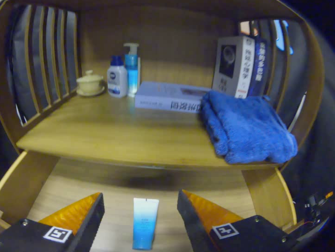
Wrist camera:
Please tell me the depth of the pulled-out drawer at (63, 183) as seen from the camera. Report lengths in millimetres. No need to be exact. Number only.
262

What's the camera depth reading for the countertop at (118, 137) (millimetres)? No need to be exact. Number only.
249

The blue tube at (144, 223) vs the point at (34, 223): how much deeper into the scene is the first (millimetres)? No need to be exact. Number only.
151

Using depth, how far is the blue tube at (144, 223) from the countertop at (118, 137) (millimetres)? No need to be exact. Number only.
175

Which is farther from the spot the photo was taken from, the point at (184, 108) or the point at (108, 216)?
point at (184, 108)

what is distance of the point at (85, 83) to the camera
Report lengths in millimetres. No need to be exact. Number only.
375

